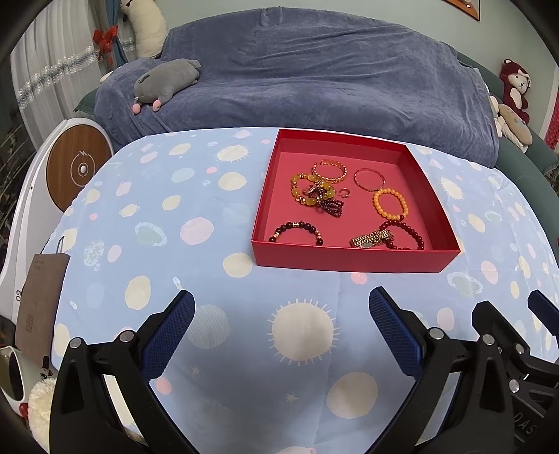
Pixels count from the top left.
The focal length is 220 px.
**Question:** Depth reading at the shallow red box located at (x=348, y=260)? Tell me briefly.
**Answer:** Estimated at 21.0 cm.

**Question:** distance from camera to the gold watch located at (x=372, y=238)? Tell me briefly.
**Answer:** 24.8 cm or so.

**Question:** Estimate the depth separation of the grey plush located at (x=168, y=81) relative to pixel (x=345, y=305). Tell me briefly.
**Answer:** By about 58.4 cm.

